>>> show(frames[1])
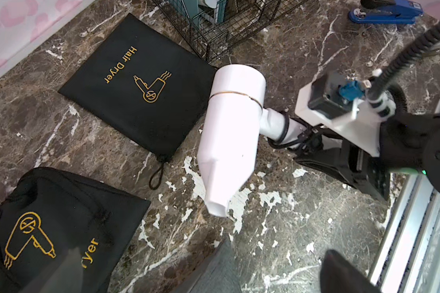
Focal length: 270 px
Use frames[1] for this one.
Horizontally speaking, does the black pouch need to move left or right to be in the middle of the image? Right
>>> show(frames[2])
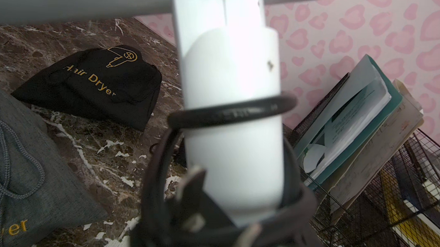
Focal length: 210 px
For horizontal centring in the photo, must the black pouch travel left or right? Right
